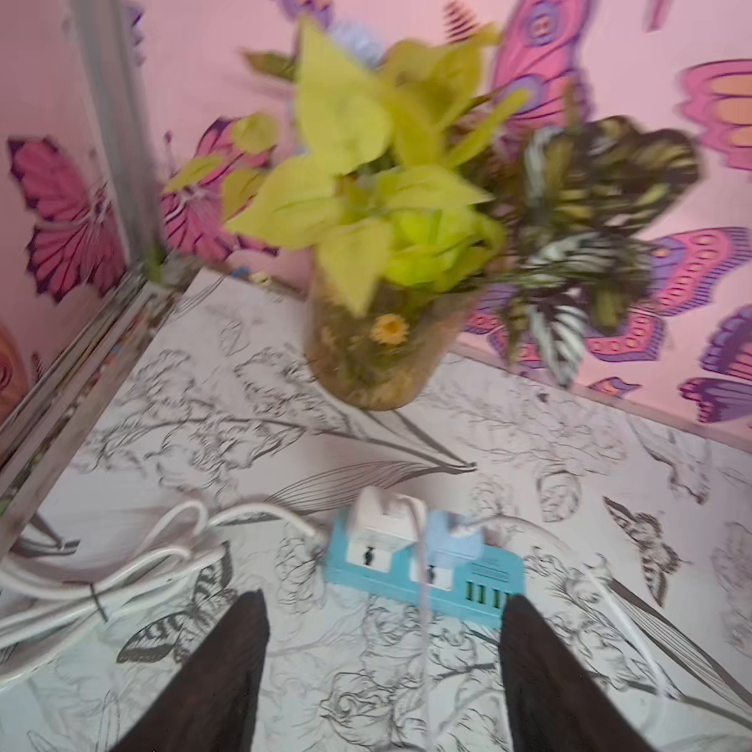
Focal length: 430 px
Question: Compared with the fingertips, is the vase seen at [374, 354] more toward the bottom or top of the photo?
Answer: Top.

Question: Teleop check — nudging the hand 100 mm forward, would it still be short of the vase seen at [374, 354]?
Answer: Yep.

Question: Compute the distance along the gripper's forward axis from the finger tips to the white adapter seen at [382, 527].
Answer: Roughly 160 mm.

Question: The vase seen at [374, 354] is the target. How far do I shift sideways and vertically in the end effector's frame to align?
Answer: Left: 10 mm, down: 64 mm.

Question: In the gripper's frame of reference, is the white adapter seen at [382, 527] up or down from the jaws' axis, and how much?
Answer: Down: 136 mm.

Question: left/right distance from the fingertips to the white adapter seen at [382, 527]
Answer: Left: 2 mm.

